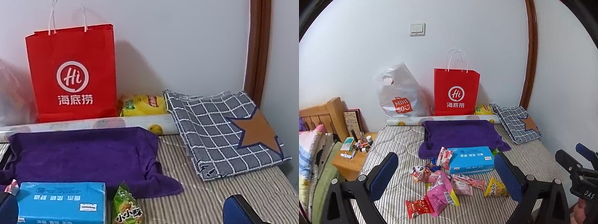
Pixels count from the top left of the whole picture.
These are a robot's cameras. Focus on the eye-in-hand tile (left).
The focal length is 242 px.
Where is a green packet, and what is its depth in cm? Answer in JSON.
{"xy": [126, 210], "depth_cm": 37.4}
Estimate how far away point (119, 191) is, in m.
0.384
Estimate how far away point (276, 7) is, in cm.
55.8
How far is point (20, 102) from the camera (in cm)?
64.3
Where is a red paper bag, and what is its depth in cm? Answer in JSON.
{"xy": [73, 75], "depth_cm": 60.4}
